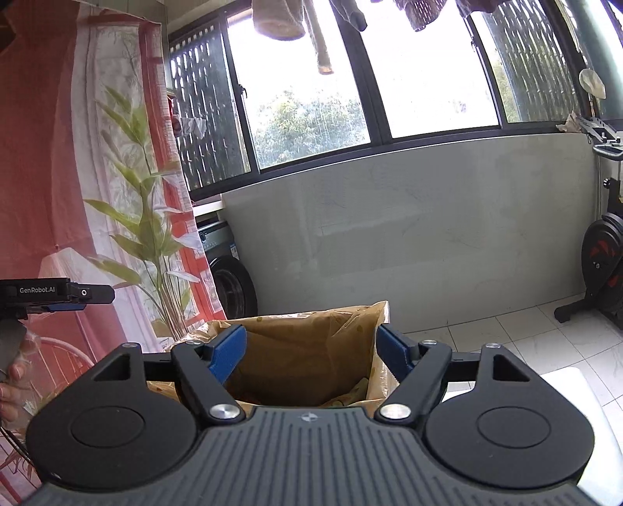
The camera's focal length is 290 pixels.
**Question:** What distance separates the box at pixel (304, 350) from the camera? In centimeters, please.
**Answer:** 42.6 cm

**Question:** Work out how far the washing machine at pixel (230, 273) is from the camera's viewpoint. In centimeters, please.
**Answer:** 140.5 cm

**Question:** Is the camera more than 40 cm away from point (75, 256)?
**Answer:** yes

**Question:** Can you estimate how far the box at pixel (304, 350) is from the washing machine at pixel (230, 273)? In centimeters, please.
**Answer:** 105.3 cm

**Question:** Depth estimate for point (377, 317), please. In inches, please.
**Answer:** 14.5 in

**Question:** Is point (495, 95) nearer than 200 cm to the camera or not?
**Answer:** yes

